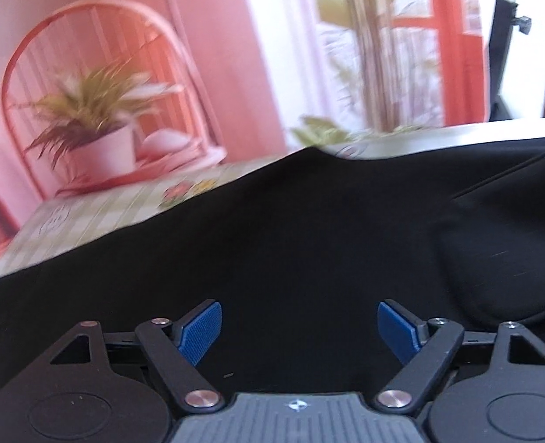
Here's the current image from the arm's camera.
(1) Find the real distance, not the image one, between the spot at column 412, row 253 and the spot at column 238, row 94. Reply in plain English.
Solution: Roughly 39.6 cm in a straight line.
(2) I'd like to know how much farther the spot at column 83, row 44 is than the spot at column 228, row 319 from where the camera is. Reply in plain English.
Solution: 20.3 cm farther.
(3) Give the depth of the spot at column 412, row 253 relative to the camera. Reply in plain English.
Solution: That's 20.0 cm.
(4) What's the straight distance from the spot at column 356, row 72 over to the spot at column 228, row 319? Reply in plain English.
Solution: 42.5 cm or so.
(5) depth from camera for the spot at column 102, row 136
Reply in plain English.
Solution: Depth: 51.9 cm.
